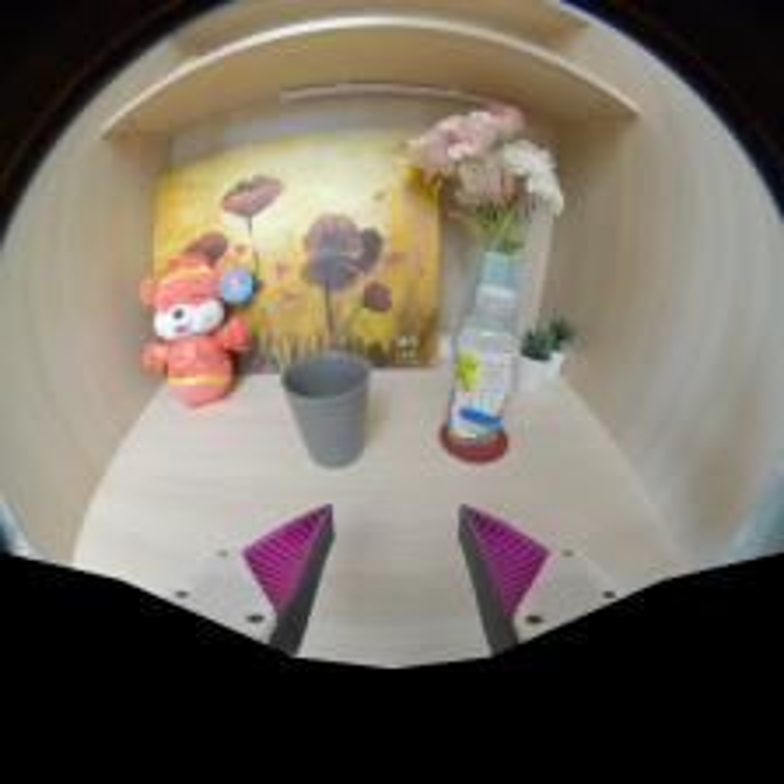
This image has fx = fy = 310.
After a horizontal flip of the picture, which one should I tell a viewer is the rightmost, the pale wooden desk nook or the dark grey cup? The pale wooden desk nook
Asked which side of the small white bottle at column 488, row 351 the dark grey cup is on, which answer would be a lie, right or left? Right
After rotating the image 180 degrees, does the pale wooden desk nook appear to the left of the small white bottle at column 488, row 351? No
